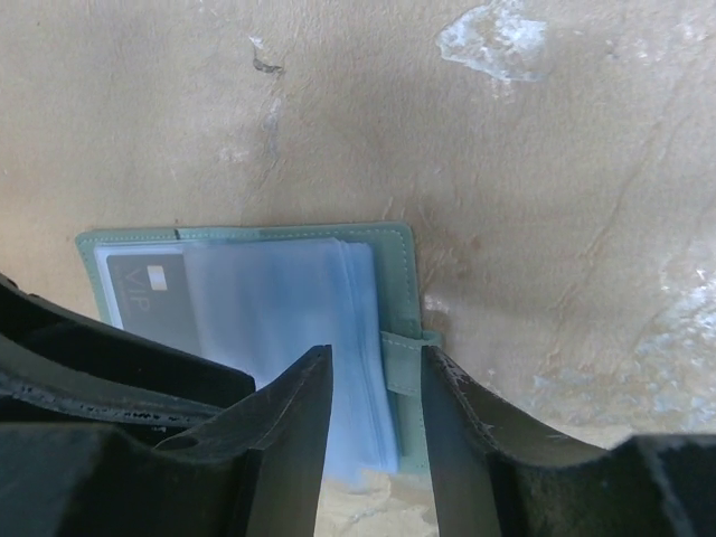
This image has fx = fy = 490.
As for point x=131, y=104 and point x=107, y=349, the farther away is point x=131, y=104.
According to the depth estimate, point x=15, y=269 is 10.2 in from the camera.
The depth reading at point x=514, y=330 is 6.5 in.
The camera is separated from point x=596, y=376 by 6.3 in.
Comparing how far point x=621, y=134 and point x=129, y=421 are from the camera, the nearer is point x=129, y=421.
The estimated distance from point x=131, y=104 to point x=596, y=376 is 8.0 in.
